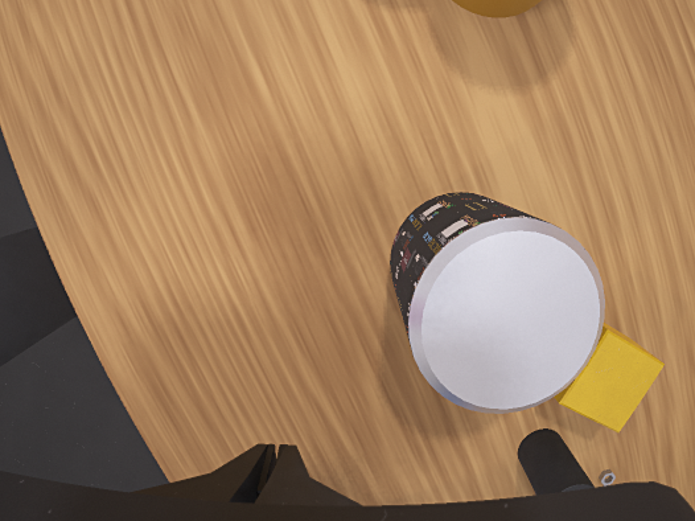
Input: Specify the displacement of the fingertips to the cylinder at (551,463), resolved along the gripper's left-right, up-down and forward-back axes. (Unit: cm) Just the number. Count left and down and forward as positive.
Output: [-13, +11, +14]
Input: How far left or right should I steer the arm to line up with the nut (cm)? Just the number. Count left as positive.
Output: -18
Input: How far are the fingers' ends from the can at (494,302) (cm)? Just the number.
Output: 10
Input: In image terms, is the block at (612,380) left of the end effector?
Output: no
